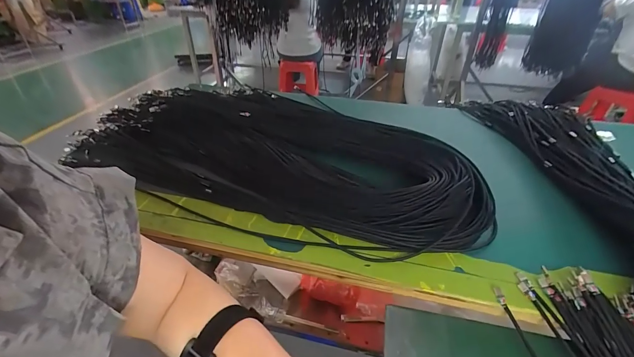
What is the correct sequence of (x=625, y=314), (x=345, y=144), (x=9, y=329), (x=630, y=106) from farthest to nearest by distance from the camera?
(x=630, y=106)
(x=345, y=144)
(x=625, y=314)
(x=9, y=329)

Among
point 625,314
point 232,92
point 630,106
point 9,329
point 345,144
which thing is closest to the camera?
point 9,329

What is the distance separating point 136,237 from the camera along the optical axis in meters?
0.261

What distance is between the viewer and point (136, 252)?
260 mm

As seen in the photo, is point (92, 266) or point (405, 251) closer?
point (92, 266)

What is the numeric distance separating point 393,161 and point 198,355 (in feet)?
1.364

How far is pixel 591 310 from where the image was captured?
1.156 ft

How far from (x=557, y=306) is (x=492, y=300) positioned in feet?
0.244

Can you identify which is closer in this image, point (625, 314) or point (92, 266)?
point (92, 266)

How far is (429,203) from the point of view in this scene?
44.1 centimetres

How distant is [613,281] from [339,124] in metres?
0.510

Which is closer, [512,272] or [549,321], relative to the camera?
[549,321]

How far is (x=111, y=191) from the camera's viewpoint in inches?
9.91

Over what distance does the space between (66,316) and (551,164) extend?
27.96 inches

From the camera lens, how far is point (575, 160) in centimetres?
53.3

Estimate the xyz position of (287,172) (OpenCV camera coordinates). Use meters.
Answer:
(-0.051, -0.011, 0.540)

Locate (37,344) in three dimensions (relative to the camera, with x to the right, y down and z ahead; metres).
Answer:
(-0.155, 0.092, 0.173)

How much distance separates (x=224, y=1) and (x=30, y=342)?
236.4 cm

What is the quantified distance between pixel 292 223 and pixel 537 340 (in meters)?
0.325

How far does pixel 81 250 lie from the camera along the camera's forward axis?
0.212 meters

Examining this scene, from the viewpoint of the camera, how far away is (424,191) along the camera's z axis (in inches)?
17.35

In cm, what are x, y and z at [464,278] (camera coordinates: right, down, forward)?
(18.5, 12.5, 39.2)

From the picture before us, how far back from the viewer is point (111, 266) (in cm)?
23.4
